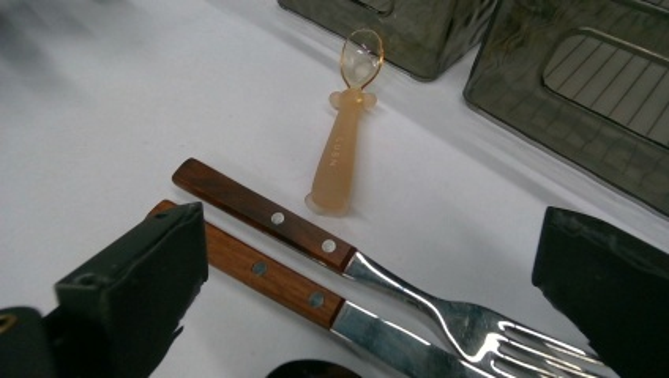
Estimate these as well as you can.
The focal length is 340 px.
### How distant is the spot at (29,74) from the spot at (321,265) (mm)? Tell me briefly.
246 mm

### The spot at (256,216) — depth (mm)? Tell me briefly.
153 mm.

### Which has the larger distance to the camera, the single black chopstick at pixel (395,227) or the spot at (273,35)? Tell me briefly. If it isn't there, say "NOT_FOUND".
NOT_FOUND

